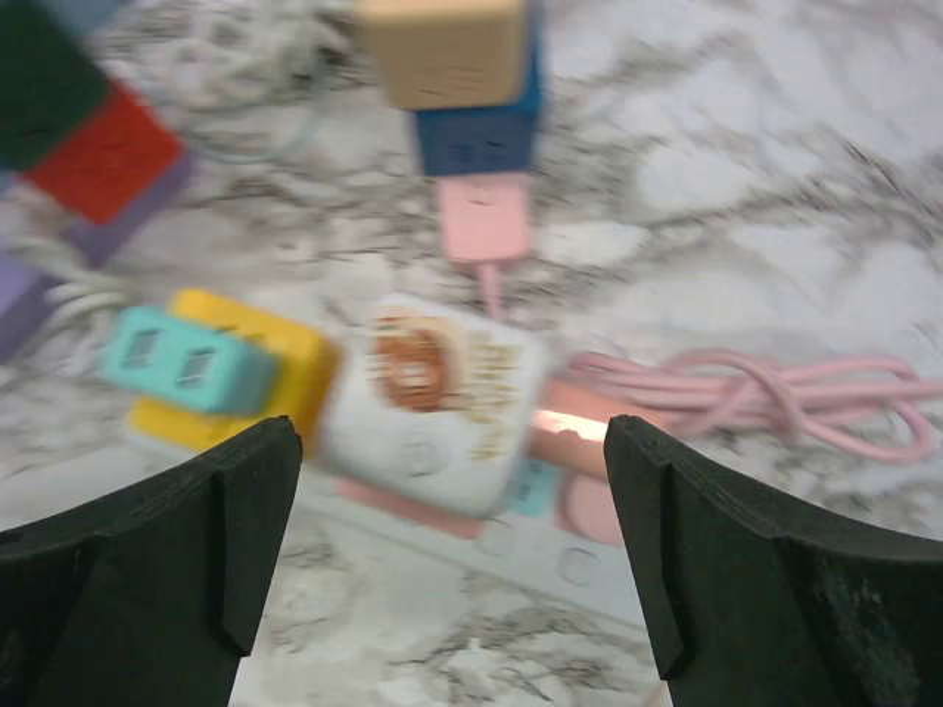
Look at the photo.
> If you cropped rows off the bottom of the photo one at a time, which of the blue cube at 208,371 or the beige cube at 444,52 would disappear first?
The blue cube
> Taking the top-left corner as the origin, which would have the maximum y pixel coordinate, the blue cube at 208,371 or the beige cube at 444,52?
The blue cube
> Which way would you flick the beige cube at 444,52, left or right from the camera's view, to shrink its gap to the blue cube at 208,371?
Left
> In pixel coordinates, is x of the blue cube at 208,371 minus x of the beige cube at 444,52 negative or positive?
Negative
